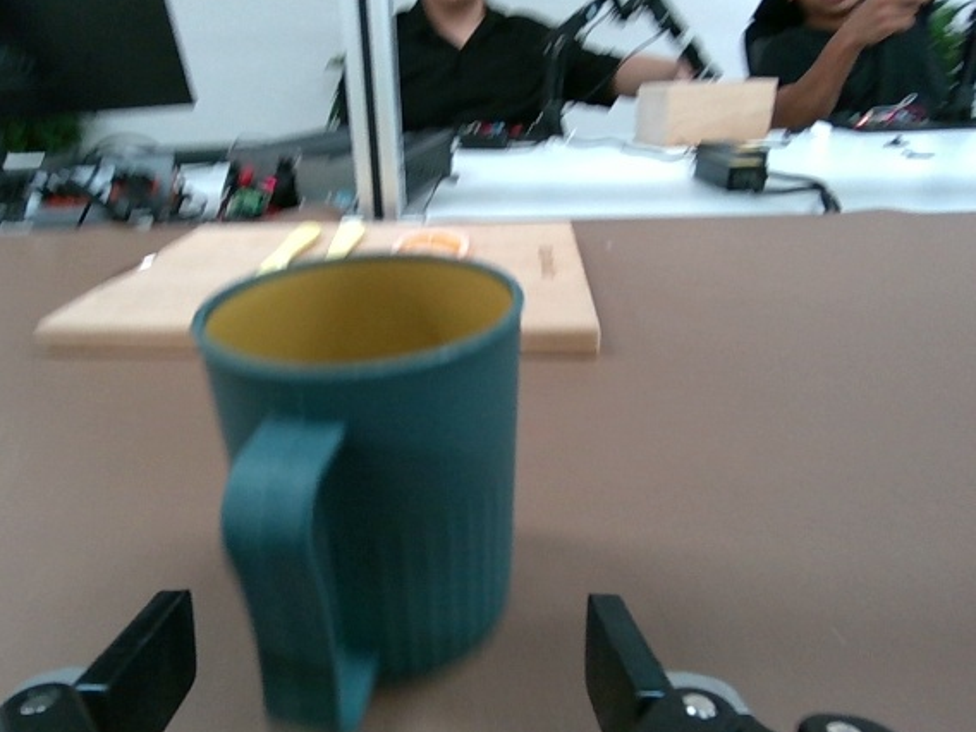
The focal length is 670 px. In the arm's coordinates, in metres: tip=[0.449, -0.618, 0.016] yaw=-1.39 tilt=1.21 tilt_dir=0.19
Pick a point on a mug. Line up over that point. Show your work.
Mug: pixel (377, 475)
Spot straight below the gripper: (389, 632)
Offset right in the picture ≈ 0.002 m
Offset up in the picture ≈ -0.001 m
Picture right, in the arm's axes = (cos(yaw), sin(yaw)) = (cos(-1.39), sin(-1.39)) = (0.180, -0.984)
Picture up, in the arm's axes = (-sin(yaw), cos(yaw)) = (0.984, 0.180)
Move = offset right × picture right + offset up × picture up = 0.002 × (0.180, -0.984) + (-0.001) × (0.984, 0.180) = (-0.001, -0.002) m
New position = tip + move = (0.449, -0.618) + (-0.001, -0.002) = (0.448, -0.620) m
Distance to move = √((-0.001)² + (-0.002)²) = 0.002 m
Lined up to begin with (within 0.02 m)? 0.002 < 0.02, so yes
